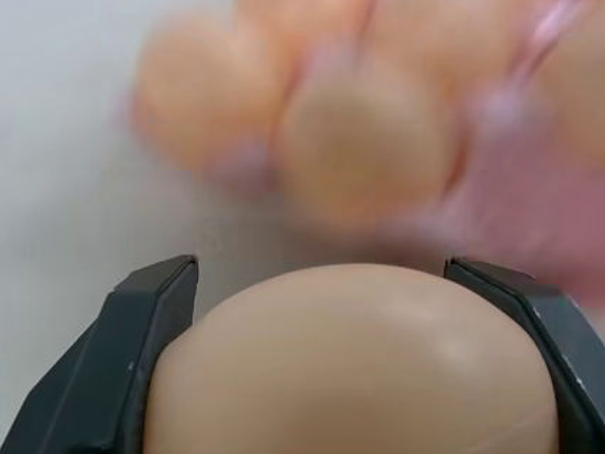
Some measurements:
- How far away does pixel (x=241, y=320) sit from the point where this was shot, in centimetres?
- about 6.7 cm
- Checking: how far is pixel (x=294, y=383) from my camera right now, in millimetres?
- about 60 mm
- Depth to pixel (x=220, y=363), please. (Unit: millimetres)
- about 63 mm
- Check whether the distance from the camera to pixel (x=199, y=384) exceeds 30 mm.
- yes
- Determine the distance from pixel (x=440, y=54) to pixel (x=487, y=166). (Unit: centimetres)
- about 2.5 cm
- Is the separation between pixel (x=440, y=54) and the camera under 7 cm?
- no
